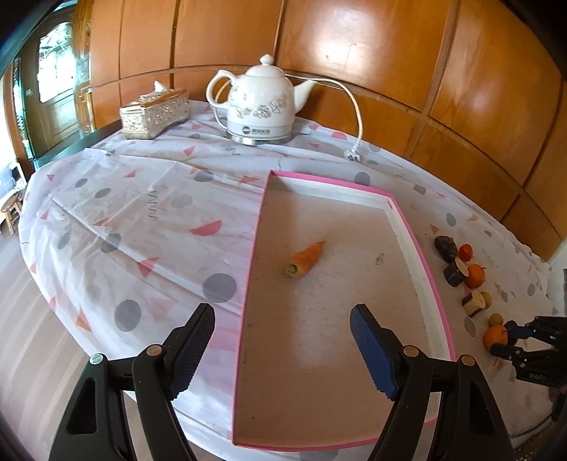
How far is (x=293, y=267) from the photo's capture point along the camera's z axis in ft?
0.637

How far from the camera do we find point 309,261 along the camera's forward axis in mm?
199

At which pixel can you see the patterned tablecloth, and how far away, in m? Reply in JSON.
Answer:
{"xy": [134, 220], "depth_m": 0.230}

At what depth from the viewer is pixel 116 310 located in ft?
0.504

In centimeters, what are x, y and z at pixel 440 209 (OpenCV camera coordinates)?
(32.6, -7.8, 35.5)

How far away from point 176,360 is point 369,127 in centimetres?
56.2

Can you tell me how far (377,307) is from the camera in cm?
19.5

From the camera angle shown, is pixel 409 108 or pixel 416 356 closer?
pixel 416 356

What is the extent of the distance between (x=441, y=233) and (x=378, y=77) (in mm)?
369

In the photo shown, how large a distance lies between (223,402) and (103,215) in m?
0.280

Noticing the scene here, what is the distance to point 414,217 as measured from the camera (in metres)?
0.329

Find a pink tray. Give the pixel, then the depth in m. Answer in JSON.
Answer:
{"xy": [354, 283], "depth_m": 0.211}

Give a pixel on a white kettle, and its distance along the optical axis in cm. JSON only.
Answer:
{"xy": [260, 103], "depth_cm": 34.7}

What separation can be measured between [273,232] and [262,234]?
0.013 m

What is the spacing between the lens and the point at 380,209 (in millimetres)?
309

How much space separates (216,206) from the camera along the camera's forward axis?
0.267m

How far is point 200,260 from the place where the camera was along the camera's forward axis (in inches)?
8.12

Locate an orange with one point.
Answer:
(494, 336)

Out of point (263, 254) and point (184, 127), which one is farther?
point (184, 127)

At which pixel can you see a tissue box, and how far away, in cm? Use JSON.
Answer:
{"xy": [153, 113], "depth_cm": 37.9}

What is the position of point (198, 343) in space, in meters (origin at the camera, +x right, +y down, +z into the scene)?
(-0.037, 0.043, 0.086)
